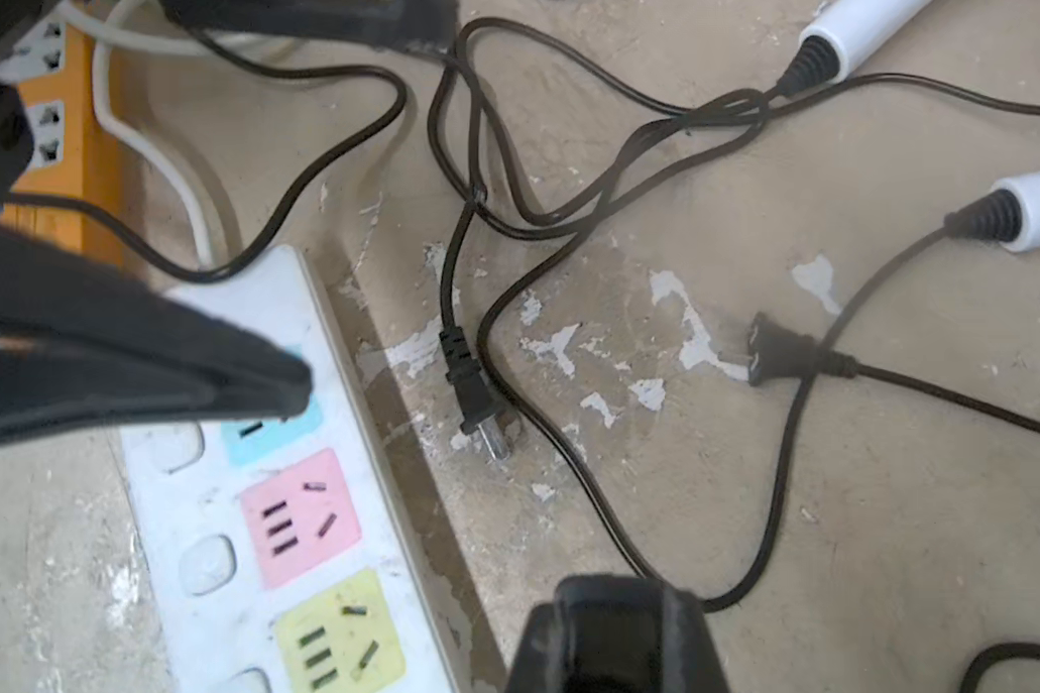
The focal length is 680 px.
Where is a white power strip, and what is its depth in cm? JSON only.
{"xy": [314, 666], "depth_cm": 21.6}
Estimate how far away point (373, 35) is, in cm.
17.2
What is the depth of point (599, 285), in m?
0.314
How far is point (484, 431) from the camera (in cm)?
26.3
